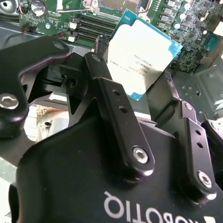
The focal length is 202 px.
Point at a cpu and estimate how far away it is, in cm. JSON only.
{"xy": [143, 51], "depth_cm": 12.7}
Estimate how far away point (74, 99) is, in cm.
10.7
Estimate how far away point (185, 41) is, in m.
0.320
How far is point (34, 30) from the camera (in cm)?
31.1
